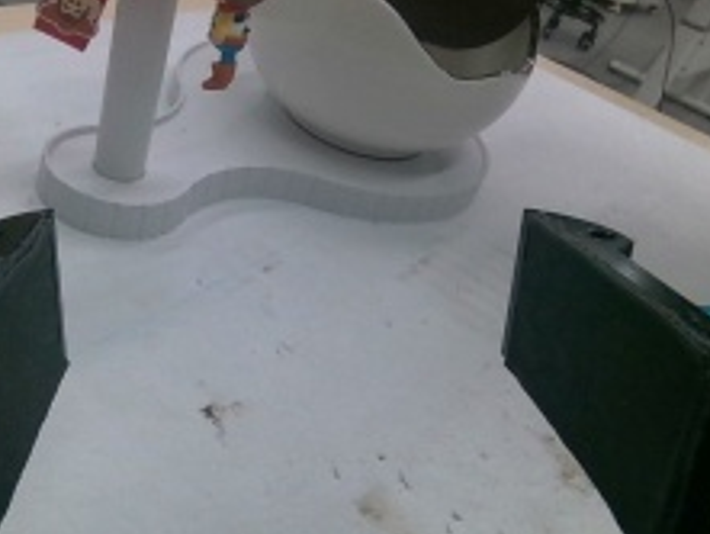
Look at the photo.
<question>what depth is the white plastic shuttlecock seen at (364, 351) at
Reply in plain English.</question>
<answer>I don't see the white plastic shuttlecock anywhere in the frame.</answer>
<question>What is the depth value of the spot at pixel (444, 204)? Reply in plain English.</question>
<answer>33.4 cm, roughly.</answer>
<question>Not the pixel distance, the real one: how far is the spot at pixel (374, 493) from the spot at pixel (159, 419)? Reply in plain English.</question>
<answer>Roughly 6.3 cm.</answer>
<question>Kindly provide the distance between the spot at pixel (602, 40) and the white base plate seen at (252, 194). Reply in plain English.</question>
<answer>About 358.0 cm.</answer>
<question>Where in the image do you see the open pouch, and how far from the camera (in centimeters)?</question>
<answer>I'd need a view that shows the open pouch, and this one doesn't.</answer>
